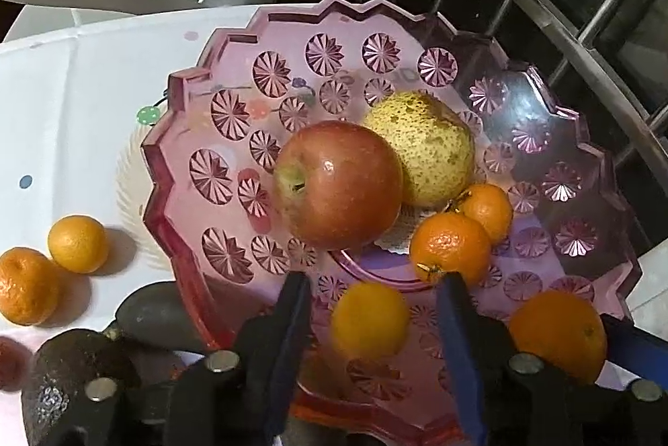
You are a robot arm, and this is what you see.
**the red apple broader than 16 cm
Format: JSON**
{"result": false}

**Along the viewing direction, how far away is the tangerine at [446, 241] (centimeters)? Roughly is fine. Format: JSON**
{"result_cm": 21}

